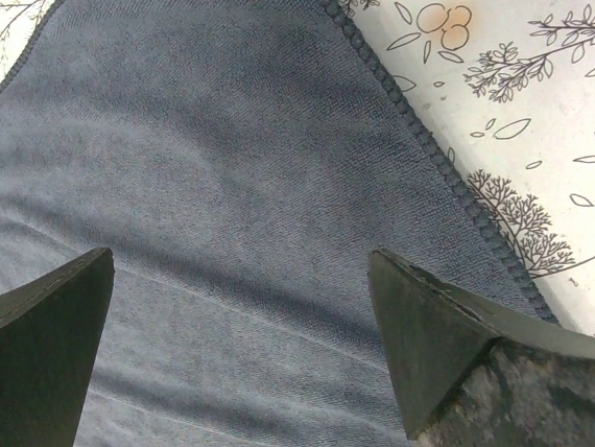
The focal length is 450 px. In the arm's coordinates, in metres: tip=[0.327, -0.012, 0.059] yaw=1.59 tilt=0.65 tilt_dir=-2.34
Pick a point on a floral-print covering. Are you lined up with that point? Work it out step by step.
Floral-print covering: pixel (522, 34)
Where the gripper would land if lowered straight down: (304, 192)
Offset right in the image: about 0.067 m
Offset up in the image: about 0.067 m
Image right, in the arm's axes = (cos(yaw), sin(yaw)) = (cos(1.59), sin(1.59)) = (-0.019, 1.000)
Image up, in the arm's axes = (-sin(yaw), cos(yaw)) = (-1.000, -0.019)
Move = offset right * image right + offset up * image up = 0.067 * (-0.019, 1.000) + 0.067 * (-1.000, -0.019) = (-0.068, 0.066) m
Target = tip + move = (0.327, -0.012) + (-0.068, 0.066) = (0.259, 0.054) m
Length of the move = sqrt((-0.068)^2 + 0.066^2) = 0.095 m
Lined up (within 0.02 m)? 0.095 >= 0.02, so no
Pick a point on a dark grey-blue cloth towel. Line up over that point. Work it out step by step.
Dark grey-blue cloth towel: pixel (196, 136)
Where the gripper would land if lowered straight down: (304, 192)
Offset right in the image: about -0.055 m
Offset up in the image: about 0.017 m
Image right, in the arm's axes = (cos(yaw), sin(yaw)) = (cos(1.59), sin(1.59)) = (-0.019, 1.000)
Image up, in the arm's axes = (-sin(yaw), cos(yaw)) = (-1.000, -0.019)
Move = offset right * image right + offset up * image up = -0.055 * (-0.019, 1.000) + 0.017 * (-1.000, -0.019) = (-0.016, -0.055) m
Target = tip + move = (0.327, -0.012) + (-0.016, -0.055) = (0.311, -0.067) m
Length of the move = sqrt((-0.016)^2 + (-0.055)^2) = 0.057 m
Lined up before moving (within 0.02 m)? 0.057 >= 0.02, so no
